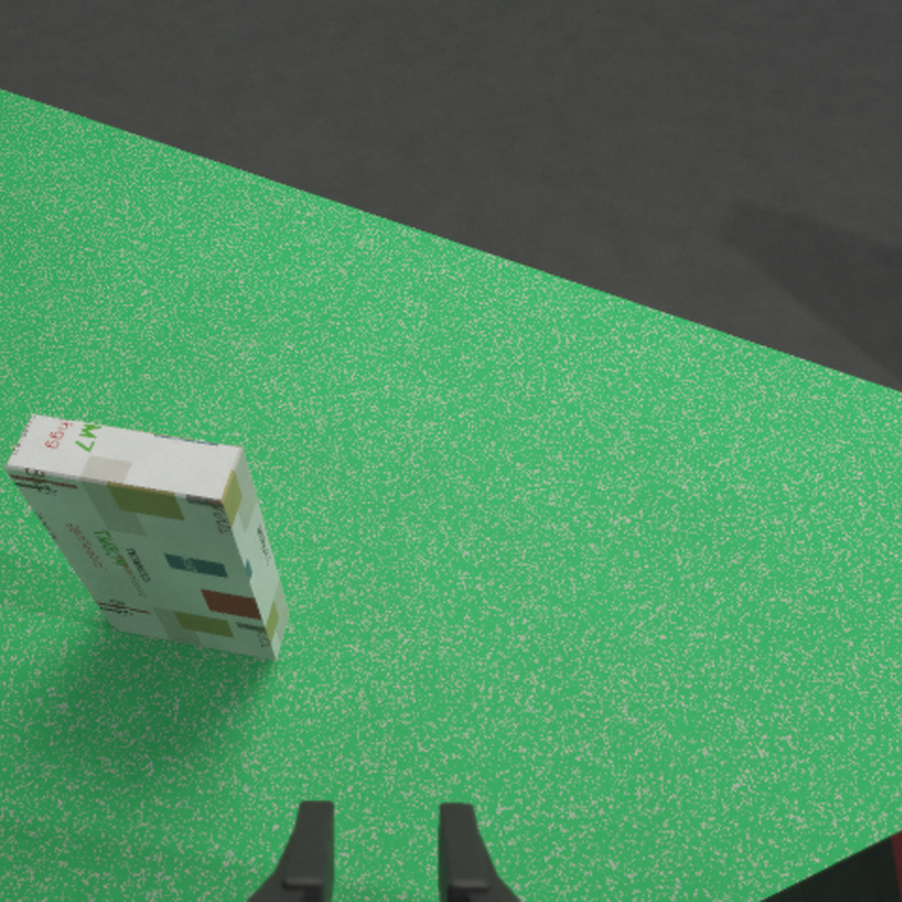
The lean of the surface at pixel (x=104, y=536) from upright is 0°.
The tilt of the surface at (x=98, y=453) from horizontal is 0°.
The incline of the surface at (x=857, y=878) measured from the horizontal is 90°.
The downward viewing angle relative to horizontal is 56°.
